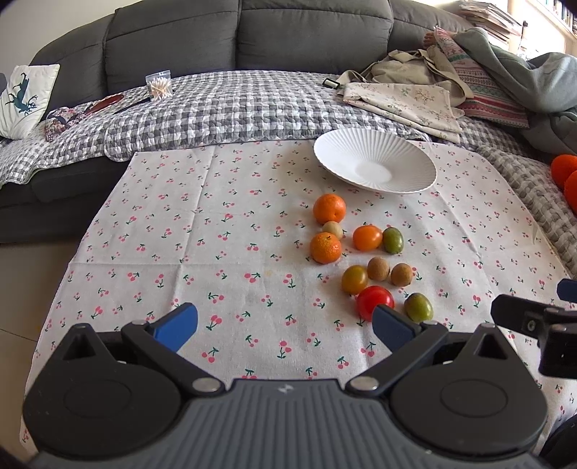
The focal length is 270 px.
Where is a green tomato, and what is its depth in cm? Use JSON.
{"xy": [393, 243], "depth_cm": 31.5}
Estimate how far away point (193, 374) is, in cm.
6.4
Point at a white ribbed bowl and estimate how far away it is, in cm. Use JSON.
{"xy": [373, 160], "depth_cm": 46.9}
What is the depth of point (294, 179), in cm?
42.9
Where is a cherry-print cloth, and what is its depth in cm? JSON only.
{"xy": [215, 227], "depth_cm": 35.9}
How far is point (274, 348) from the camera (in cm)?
24.4
